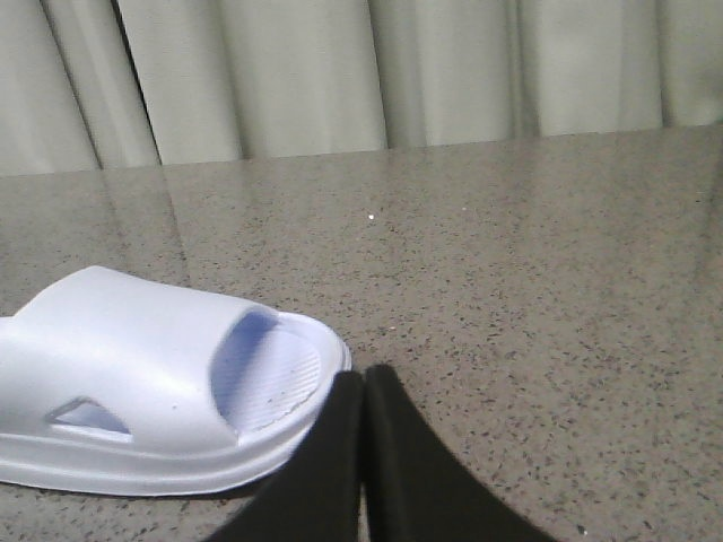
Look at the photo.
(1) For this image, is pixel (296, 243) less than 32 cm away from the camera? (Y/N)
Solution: N
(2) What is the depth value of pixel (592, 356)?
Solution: 25.2 cm or so.
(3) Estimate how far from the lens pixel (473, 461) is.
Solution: 20.3 cm.
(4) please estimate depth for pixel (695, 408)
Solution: Roughly 21.7 cm from the viewpoint.
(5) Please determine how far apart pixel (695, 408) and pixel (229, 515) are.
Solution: Around 17.9 cm, point to point.
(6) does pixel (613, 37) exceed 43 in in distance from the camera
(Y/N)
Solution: N
